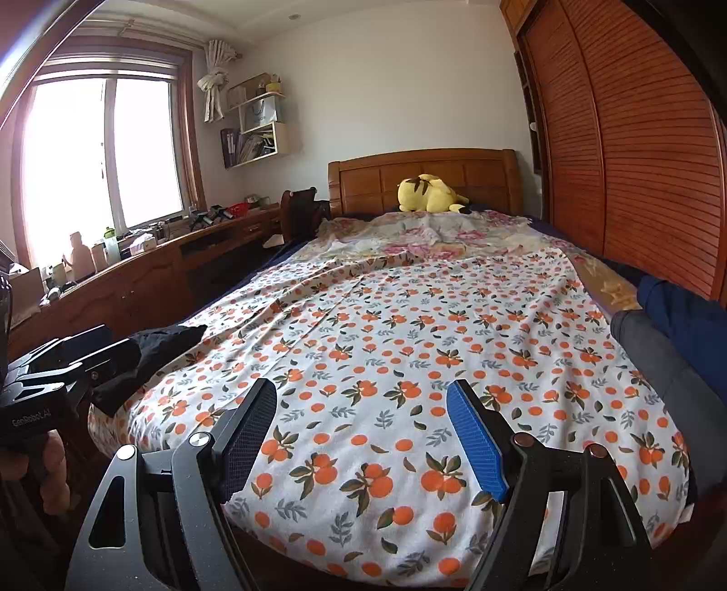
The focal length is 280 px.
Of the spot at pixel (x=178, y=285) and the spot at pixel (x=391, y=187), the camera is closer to the spot at pixel (x=178, y=285).
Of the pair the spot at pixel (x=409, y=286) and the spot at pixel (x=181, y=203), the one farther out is the spot at pixel (x=181, y=203).
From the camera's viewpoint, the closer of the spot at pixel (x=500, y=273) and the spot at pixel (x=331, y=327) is the spot at pixel (x=331, y=327).
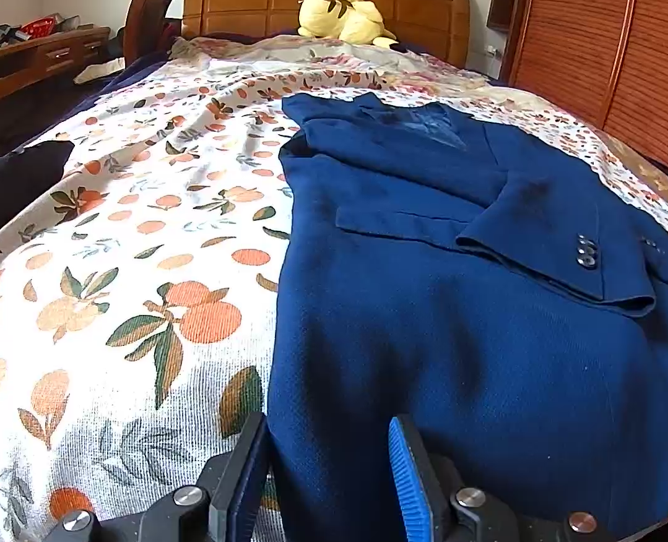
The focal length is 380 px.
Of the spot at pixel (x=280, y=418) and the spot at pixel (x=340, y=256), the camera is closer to the spot at pixel (x=280, y=418).
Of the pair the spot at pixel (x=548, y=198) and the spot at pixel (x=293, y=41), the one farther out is the spot at pixel (x=293, y=41).
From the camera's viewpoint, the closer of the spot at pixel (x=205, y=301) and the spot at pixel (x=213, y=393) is the spot at pixel (x=213, y=393).
